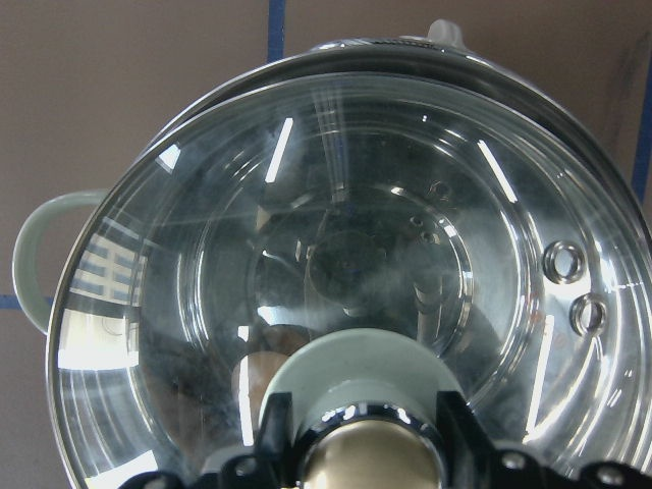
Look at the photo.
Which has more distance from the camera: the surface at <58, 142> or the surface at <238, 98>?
The surface at <58, 142>
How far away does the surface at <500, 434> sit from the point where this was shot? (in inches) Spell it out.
Ten inches
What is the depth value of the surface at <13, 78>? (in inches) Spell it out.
Twelve inches
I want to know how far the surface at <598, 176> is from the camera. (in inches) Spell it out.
Seven inches
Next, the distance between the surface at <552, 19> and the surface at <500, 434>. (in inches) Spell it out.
Ten inches
